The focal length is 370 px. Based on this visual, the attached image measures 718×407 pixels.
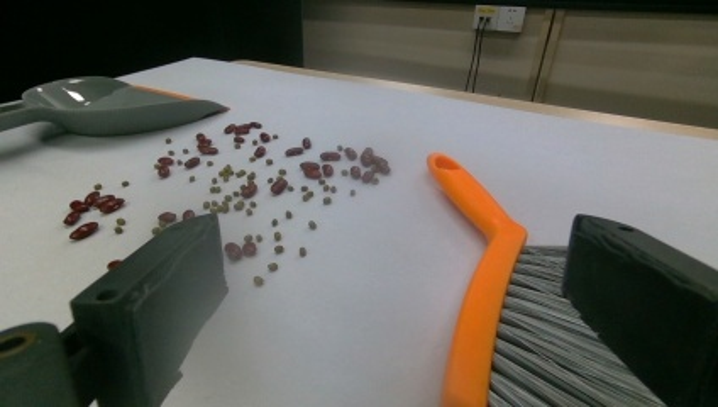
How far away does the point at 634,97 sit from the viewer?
4.018ft

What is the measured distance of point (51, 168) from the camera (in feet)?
1.00

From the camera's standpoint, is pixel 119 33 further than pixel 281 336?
Yes

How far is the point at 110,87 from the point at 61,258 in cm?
34.2

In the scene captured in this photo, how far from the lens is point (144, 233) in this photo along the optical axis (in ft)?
0.75

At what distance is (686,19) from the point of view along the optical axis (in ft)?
3.52

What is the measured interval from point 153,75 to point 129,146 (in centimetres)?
27.8

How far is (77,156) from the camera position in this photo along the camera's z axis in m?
0.32

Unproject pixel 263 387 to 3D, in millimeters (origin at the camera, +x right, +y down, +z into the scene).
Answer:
(-38, 73, 145)

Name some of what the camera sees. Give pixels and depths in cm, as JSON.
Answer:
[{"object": "beans", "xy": [249, 190], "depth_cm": 26.5}, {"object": "brush", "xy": [481, 280], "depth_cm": 17.3}]

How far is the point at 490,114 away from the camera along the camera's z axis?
1.294ft

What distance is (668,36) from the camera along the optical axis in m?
1.11

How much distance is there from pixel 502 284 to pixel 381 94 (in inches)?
13.25

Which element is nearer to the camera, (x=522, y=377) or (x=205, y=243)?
(x=205, y=243)

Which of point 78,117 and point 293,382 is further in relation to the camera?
point 78,117

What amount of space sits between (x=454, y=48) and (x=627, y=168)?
4.123 ft

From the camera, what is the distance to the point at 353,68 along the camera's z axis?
1662mm

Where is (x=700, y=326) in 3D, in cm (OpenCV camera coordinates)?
(5.2, 1.9, 5.5)
